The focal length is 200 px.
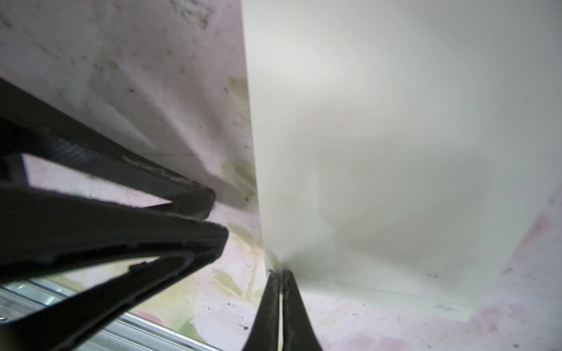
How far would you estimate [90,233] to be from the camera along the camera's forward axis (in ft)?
0.140

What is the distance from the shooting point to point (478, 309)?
0.099 meters

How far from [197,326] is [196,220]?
0.435 ft

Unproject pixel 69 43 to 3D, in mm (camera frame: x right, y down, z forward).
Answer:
(-78, -44, 73)

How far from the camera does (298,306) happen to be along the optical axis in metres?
0.072

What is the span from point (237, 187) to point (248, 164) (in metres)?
0.013

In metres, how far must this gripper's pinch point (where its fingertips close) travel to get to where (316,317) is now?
0.051

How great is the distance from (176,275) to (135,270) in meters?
0.013

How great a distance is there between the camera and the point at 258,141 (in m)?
0.078

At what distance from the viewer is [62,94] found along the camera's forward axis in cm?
8.2

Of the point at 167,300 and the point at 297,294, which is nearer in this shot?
the point at 297,294

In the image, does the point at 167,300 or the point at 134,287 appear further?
the point at 167,300

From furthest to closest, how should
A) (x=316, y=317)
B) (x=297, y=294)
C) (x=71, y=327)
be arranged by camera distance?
(x=316, y=317) → (x=297, y=294) → (x=71, y=327)

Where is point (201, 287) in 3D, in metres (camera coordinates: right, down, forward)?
(-0.050, 0.070, 0.128)

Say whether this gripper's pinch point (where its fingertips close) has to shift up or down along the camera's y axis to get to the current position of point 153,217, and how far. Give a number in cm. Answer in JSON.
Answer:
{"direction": "up", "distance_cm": 3.9}

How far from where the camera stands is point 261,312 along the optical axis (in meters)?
0.070

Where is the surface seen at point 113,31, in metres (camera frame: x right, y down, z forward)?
(-0.058, -0.046, 0.069)

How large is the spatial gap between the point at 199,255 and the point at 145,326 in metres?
0.153

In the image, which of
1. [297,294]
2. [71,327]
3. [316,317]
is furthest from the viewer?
[316,317]

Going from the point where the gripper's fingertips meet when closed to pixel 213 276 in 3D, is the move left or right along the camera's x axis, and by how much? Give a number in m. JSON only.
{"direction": "left", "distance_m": 0.041}

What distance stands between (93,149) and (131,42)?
0.037 m

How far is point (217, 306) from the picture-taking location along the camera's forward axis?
0.135 meters

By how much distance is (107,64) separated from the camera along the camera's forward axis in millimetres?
74

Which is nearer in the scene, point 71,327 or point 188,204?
point 71,327

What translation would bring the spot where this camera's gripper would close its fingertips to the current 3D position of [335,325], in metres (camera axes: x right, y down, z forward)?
(0.035, 0.040, 0.029)

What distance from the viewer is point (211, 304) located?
0.135 m

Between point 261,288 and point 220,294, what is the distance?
3.0cm
